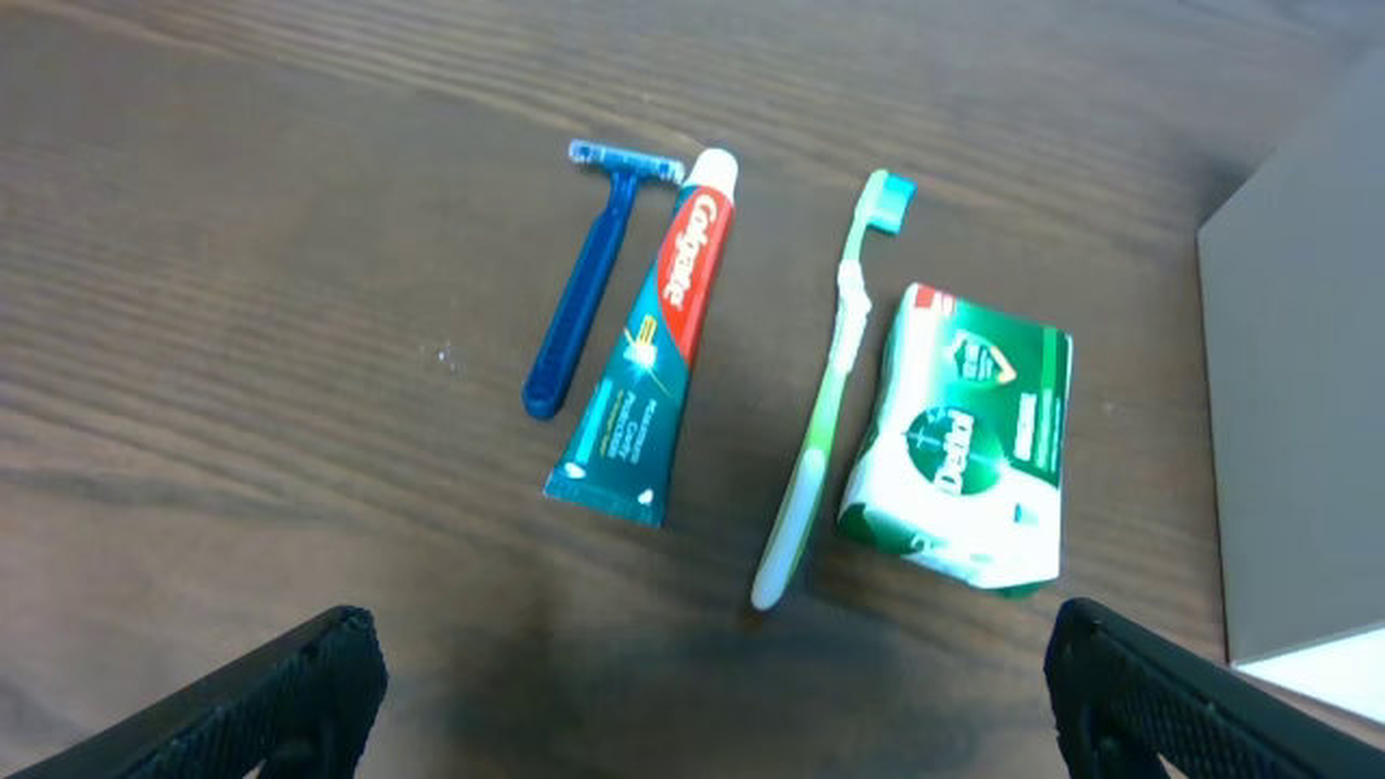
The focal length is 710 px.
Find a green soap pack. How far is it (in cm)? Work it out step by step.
Position in the image: (955, 487)
Edges: (876, 415), (1061, 468)
Apparent size = √((1061 − 876)² + (468 − 415)²) = 192 px
Actual size ≈ 5.3 cm
Depth = focal length × actual size ÷ apparent size = 710 × 5.3 ÷ 192 = 19.6 cm
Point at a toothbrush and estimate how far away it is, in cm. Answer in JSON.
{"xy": [888, 193], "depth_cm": 27.9}
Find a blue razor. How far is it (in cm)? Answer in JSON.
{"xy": [632, 165], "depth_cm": 27.2}
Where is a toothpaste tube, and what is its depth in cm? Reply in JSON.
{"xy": [613, 472], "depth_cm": 20.3}
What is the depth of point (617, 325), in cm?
24.1
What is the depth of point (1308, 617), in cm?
16.8
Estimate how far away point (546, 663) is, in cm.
18.2
